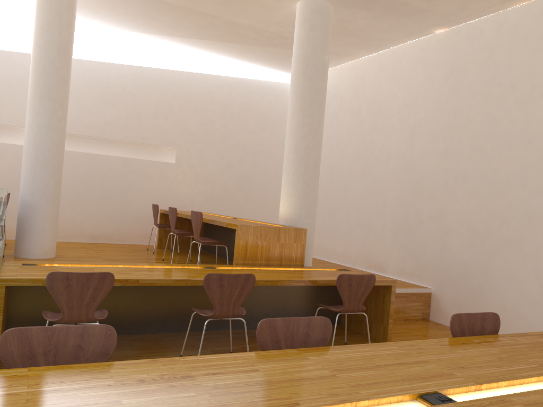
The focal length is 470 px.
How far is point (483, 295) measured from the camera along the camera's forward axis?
16.1 feet

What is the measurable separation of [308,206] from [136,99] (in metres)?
3.82

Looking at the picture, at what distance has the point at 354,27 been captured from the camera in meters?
5.97

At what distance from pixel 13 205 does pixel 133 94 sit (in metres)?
2.44

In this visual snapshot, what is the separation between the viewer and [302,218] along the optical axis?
525 centimetres

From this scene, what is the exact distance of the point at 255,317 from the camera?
449cm

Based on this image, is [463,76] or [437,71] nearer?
[463,76]

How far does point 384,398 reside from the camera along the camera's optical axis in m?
1.52

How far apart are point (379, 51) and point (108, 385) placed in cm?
633

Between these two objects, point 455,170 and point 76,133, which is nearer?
point 455,170

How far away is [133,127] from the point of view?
753 centimetres

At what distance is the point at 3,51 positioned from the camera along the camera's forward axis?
669 centimetres

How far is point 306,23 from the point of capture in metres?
5.27

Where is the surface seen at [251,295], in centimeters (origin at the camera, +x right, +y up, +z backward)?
(-19, -88, -447)

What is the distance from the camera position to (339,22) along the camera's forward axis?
5857 millimetres

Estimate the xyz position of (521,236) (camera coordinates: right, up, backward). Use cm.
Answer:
(244, -32, -459)

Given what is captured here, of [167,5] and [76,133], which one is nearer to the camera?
[167,5]

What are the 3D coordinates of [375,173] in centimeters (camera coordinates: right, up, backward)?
(147, 43, -665)

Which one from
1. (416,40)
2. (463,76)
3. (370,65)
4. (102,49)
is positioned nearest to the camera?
(463,76)

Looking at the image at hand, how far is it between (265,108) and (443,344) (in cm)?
681

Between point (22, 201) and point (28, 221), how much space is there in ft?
0.78

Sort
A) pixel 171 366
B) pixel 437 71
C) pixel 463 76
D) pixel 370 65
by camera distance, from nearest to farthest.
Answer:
1. pixel 171 366
2. pixel 463 76
3. pixel 437 71
4. pixel 370 65

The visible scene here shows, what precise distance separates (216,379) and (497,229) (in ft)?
13.6
